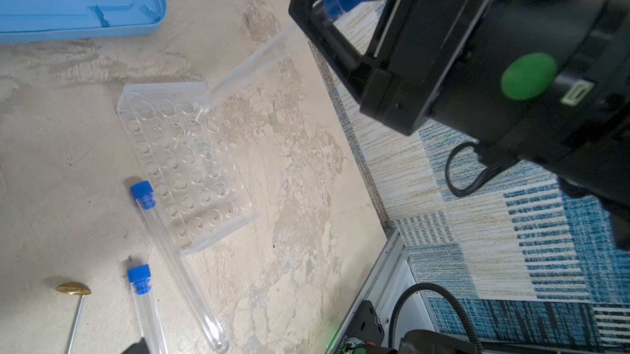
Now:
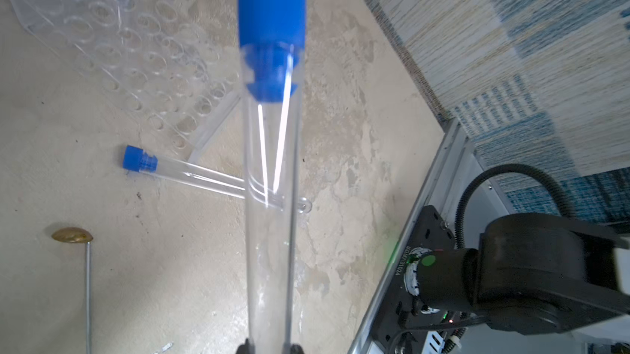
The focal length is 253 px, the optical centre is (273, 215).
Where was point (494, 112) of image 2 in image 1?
[424, 232]
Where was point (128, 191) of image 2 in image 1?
[122, 252]
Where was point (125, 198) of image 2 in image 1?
[117, 259]
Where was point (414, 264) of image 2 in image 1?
[348, 353]
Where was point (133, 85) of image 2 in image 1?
[150, 162]
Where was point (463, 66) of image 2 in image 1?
[405, 193]
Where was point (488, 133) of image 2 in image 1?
[419, 247]
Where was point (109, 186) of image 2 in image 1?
[106, 246]
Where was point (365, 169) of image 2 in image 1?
[321, 261]
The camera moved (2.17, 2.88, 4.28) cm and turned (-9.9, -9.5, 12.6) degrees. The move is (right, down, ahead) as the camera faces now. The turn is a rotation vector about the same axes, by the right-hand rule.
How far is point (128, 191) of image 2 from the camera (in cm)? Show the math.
In image 1: (122, 252)
Lens distortion: small
Corrected for the turn = (122, 252) rotated by (9.9, 9.5, -12.6) degrees = (182, 232)
Parallax in x = 182 - 128 = 54 px
Pixels from centre = 182 - 273 = -91 px
Depth = (focal length × move right - pixels from centre × move ahead) / parallax = (253 × 2.17 - (-91) × 4.28) / 54 = (549.01 - (-389.48)) / 54 = 938.49 / 54 = 17.4 cm
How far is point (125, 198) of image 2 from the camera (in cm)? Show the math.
In image 1: (117, 259)
Lens distortion: small
Corrected for the turn = (117, 259) rotated by (9.9, 9.5, -12.6) degrees = (180, 239)
Parallax in x = 180 - 125 = 55 px
Pixels from centre = 180 - 273 = -93 px
Depth = (focal length × move right - pixels from centre × move ahead) / parallax = (253 × 2.17 - (-93) × 4.28) / 55 = (549.01 - (-398.04)) / 55 = 947.05 / 55 = 17.2 cm
